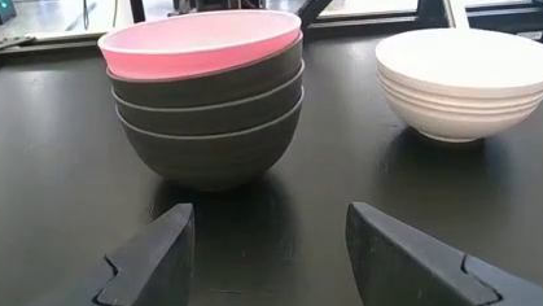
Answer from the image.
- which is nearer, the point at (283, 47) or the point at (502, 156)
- the point at (283, 47)
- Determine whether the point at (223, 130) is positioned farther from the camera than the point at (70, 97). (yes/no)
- no
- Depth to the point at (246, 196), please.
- 350 millimeters
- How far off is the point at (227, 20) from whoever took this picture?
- 378 millimeters
